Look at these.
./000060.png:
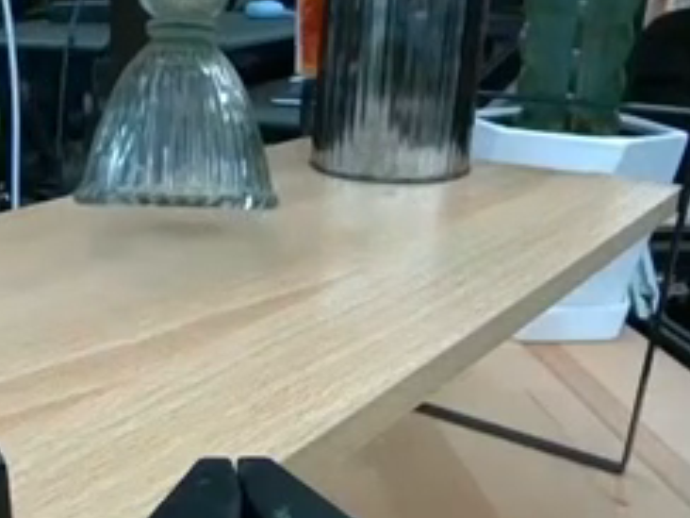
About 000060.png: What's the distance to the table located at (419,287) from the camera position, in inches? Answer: Approx. 11.2 inches.
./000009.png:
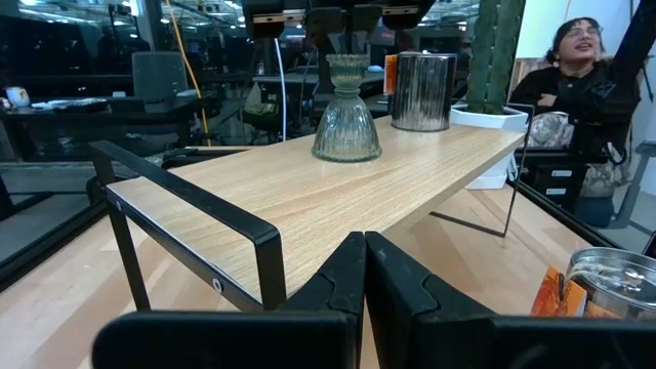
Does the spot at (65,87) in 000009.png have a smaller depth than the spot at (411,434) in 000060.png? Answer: No.
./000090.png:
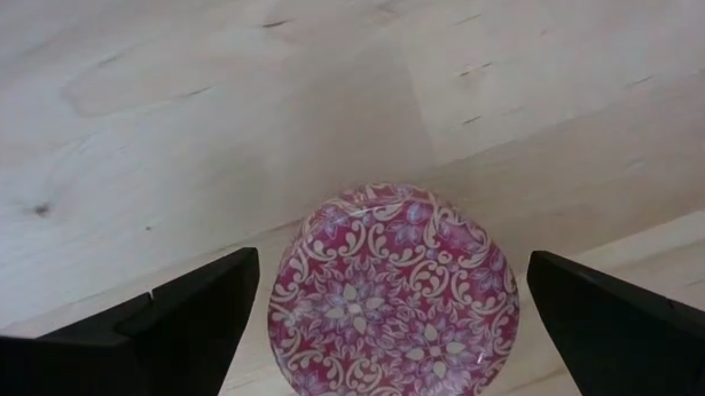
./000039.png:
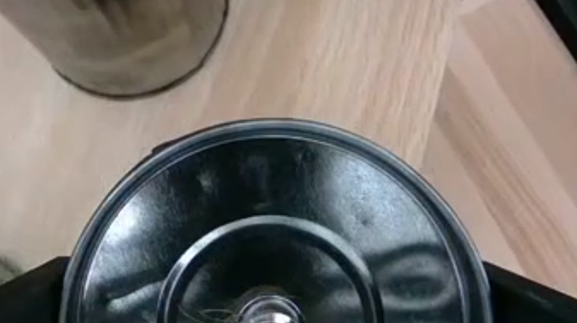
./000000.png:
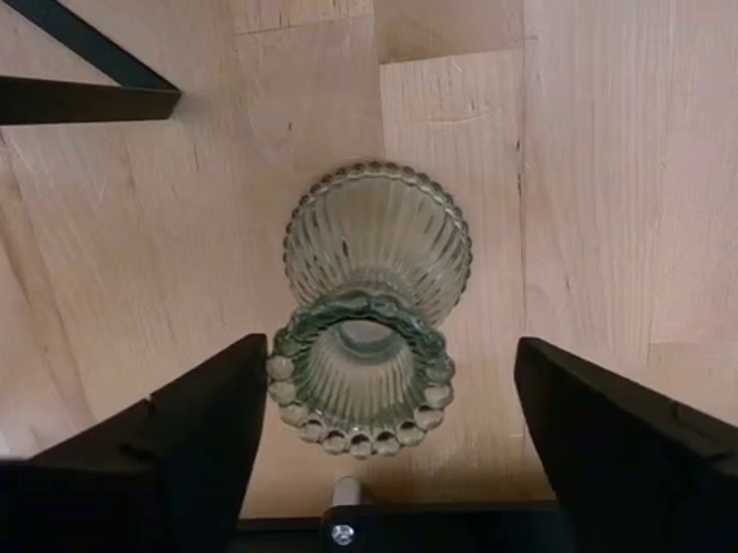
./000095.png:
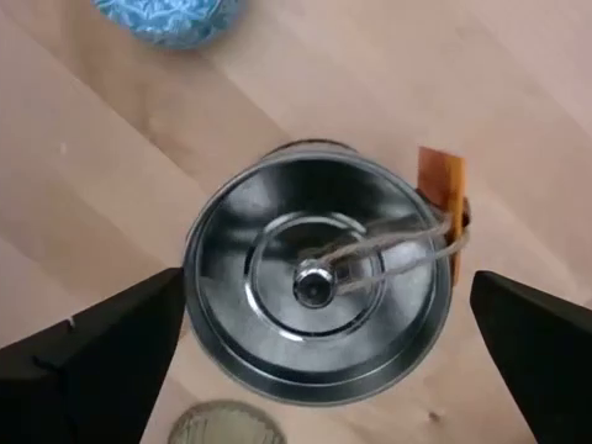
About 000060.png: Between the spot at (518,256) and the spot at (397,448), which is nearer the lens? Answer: The spot at (518,256).
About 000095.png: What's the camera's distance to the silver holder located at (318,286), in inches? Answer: Approx. 3.5 inches.
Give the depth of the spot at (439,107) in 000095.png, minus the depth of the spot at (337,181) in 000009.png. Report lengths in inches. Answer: -2.4 inches.
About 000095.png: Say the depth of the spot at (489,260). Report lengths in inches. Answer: Approx. 7.9 inches.
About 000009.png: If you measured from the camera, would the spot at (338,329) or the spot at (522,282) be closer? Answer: The spot at (338,329).
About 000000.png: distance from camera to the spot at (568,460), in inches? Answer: Approx. 3.5 inches.
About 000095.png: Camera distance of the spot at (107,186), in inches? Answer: Approx. 7.8 inches.
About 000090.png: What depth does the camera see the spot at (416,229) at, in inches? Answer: Approx. 3.2 inches.
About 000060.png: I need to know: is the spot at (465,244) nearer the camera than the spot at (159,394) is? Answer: No.
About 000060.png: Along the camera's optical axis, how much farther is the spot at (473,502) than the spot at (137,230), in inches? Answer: Approx. 5.2 inches.
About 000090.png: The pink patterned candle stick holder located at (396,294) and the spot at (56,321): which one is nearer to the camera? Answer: The pink patterned candle stick holder located at (396,294).
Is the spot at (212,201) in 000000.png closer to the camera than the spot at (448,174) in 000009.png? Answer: Yes.
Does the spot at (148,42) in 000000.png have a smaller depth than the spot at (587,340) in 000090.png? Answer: No.
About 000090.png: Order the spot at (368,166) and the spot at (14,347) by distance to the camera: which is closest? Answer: The spot at (14,347).
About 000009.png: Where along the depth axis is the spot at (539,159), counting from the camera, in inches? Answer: Approx. 30.7 inches.
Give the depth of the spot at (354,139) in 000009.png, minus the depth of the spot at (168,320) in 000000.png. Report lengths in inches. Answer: 3.7 inches.
